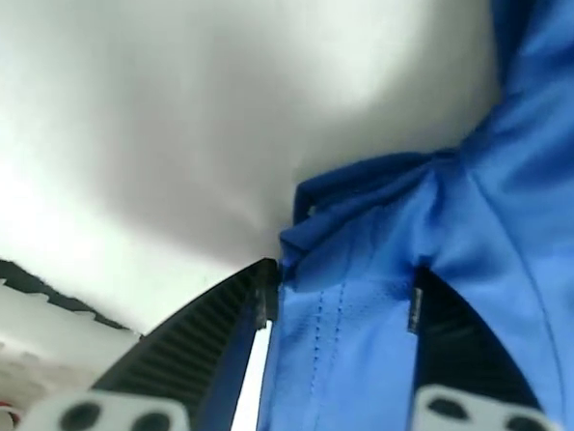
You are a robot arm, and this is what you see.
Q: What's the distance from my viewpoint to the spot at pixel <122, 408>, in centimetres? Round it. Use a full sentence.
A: The range from the camera to the spot at pixel <122, 408> is 7 centimetres.
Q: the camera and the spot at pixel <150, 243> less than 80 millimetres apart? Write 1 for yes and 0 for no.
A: 0
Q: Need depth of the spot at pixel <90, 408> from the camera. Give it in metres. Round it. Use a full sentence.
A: The camera sees the spot at pixel <90, 408> at a depth of 0.07 metres.
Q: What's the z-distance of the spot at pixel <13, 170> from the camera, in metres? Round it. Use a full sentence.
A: The spot at pixel <13, 170> is at a depth of 0.11 metres.
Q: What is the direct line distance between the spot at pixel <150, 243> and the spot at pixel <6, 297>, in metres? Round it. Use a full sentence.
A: The actual distance between the spot at pixel <150, 243> and the spot at pixel <6, 297> is close to 0.05 metres.
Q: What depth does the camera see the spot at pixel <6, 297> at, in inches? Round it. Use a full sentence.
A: The spot at pixel <6, 297> lies at roughly 5 inches from the camera.
